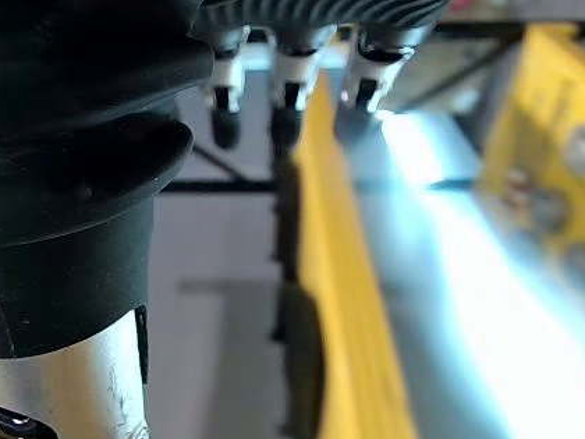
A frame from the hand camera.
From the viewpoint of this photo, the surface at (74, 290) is 6.9 centimetres away.
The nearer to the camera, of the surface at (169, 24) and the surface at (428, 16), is the surface at (169, 24).
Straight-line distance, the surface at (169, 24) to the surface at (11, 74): 2.3 centimetres.
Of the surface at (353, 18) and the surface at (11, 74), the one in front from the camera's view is the surface at (11, 74).
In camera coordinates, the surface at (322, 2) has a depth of 9.6 centimetres.
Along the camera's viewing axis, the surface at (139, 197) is 6.4 centimetres out.
